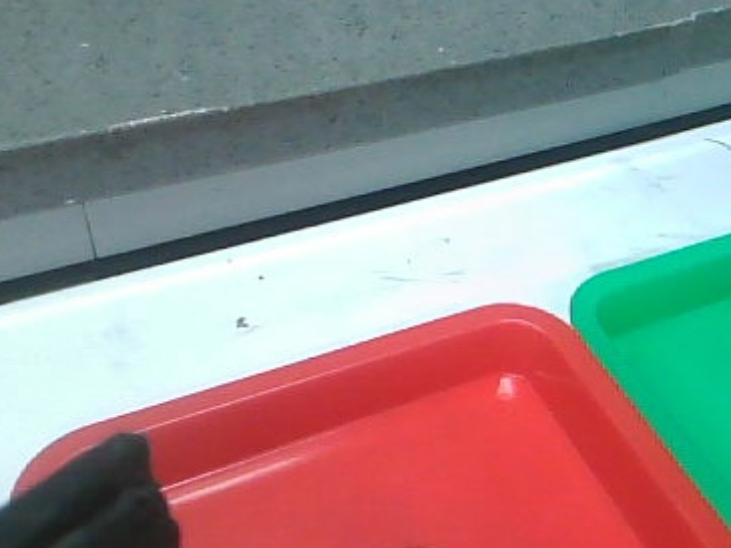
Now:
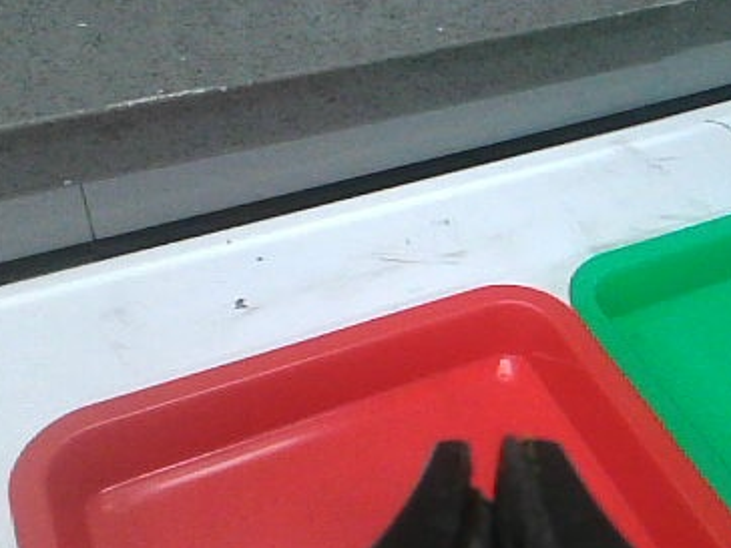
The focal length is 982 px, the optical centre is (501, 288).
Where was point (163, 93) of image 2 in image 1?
[166, 113]
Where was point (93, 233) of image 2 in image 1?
[95, 252]
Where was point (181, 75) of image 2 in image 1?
[183, 95]
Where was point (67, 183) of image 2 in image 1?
[69, 202]
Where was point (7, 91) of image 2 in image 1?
[10, 111]
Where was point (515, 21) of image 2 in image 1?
[515, 41]
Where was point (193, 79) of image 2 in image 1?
[195, 99]
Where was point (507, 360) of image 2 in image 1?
[507, 379]
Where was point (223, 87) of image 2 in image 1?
[225, 107]
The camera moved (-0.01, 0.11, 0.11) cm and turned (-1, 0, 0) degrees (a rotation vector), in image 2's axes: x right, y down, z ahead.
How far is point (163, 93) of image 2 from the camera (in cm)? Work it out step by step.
Match in image 1: (166, 113)
Lens distortion: small
Corrected for the turn = (166, 113) rotated by (1, 0, 0) degrees = (165, 95)
Shift in x = 165 − 163 = 2 px, too small to triangulate
Depth ≈ 48.7 cm
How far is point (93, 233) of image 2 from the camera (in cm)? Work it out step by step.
Match in image 1: (95, 252)
Lens distortion: small
Corrected for the turn = (95, 252) rotated by (1, 0, 0) degrees = (95, 235)
Shift in x = 95 − 93 = 2 px, too small to triangulate
Depth ≈ 53.4 cm
